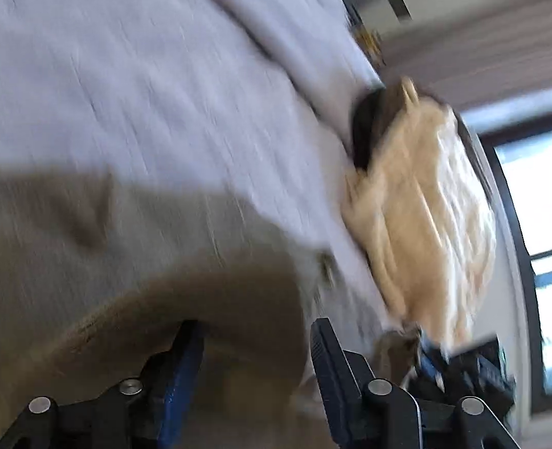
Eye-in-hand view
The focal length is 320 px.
Looking at this photo, what's the depth of the lavender bed cover at (49, 47)? (in cm) No need to be exact. Spell it out.
Fourteen centimetres
the depth at the grey-brown knit garment at (49, 253)? (in cm) No need to be exact. Spell it out.
Twelve centimetres
please estimate depth for the point at (353, 223)
(in cm) No need to be exact. Spell it out.
Forty centimetres
Now determine: the cream ribbed knit at (424, 213) or the point at (187, 173), which is farther from the camera?
The cream ribbed knit at (424, 213)
Depth of the point at (273, 196) from the viewer? (in cm) No need to be exact. Spell it out.
Twenty-nine centimetres
Could you figure out which of the point at (302, 88) and the point at (82, 211) is farther away?
The point at (302, 88)
Estimate the true distance between the point at (273, 196) and the cream ribbed knit at (424, 213). (in cm) No need to be exact. Spell it out.
Twenty-six centimetres
Depth reading at the point at (71, 220)? (in cm) No need to be exact. Spell it out.
Thirteen centimetres
